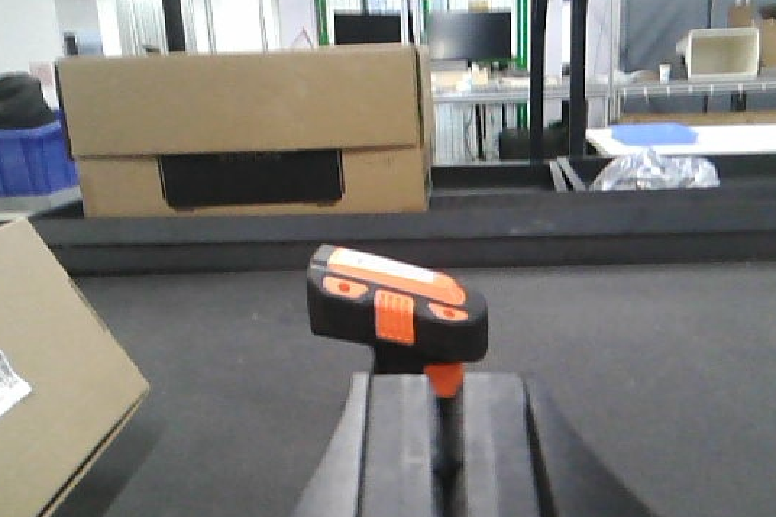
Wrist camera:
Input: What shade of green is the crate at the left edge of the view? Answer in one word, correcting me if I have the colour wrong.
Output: Blue
Input: I'm curious how wide the dark rectangular panel at x=252, y=178 is.
Output: around 7.1 centimetres
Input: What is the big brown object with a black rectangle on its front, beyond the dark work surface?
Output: A cardboard box
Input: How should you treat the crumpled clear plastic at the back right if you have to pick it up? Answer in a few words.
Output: Pinch a fold gently; it's flimsy.
Input: longest dimension the dark rectangular panel at x=252, y=178
Output: around 25.0 centimetres
